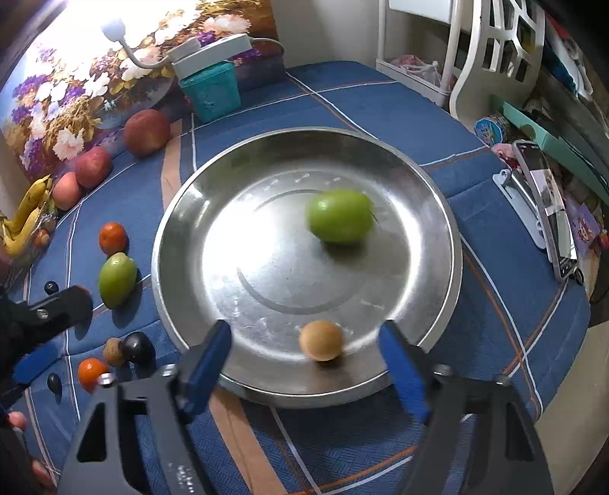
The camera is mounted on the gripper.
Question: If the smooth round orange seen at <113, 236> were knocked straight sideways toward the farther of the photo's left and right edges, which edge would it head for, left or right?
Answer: Right.

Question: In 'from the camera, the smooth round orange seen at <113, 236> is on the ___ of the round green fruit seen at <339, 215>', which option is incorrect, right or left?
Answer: Right.

